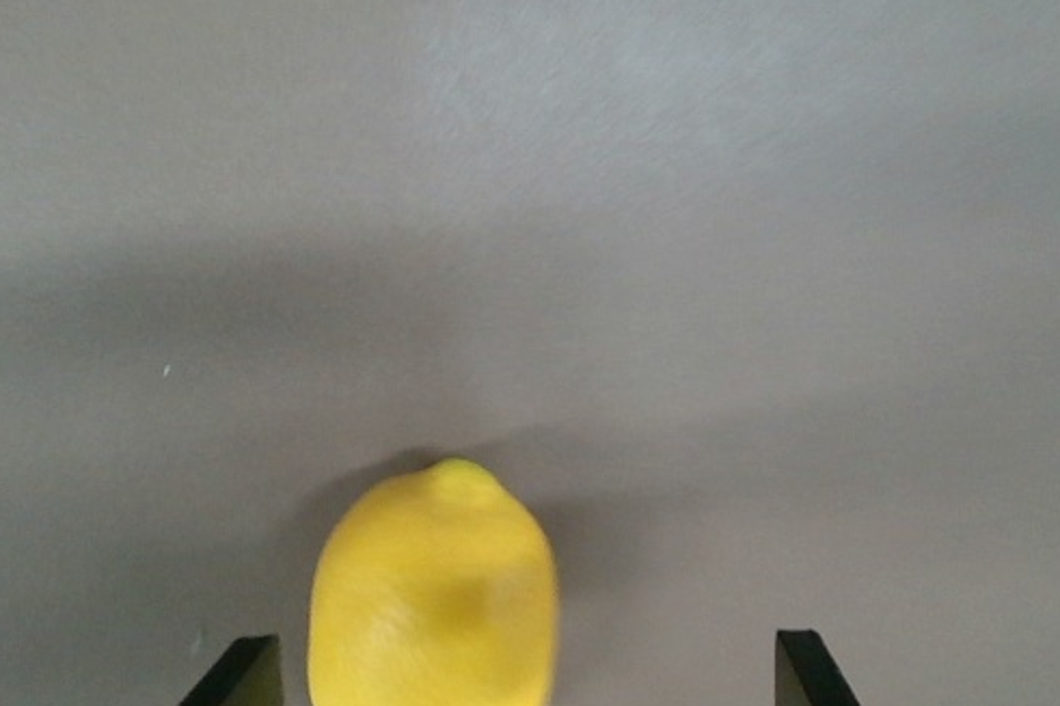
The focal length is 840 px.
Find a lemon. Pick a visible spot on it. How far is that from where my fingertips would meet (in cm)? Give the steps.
Where the fingertips would meet: pixel (529, 646), depth: about 16.4 cm
Lemon: pixel (432, 631), depth: about 19.8 cm
Ahead = object depth - fingertip depth = 19.8 - 16.4 = 3.4 cm
Right of the fingertips: about -2.5 cm
Down from the fingertips: about 0.9 cm
Total distance = sqrt(ahead^2 + right^2 + down^2) = sqrt(3.4^2 + (-2.5)^2 + 0.9^2) = 4.3 cm
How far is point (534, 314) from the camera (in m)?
0.238
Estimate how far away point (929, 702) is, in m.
0.286
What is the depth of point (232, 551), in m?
0.239
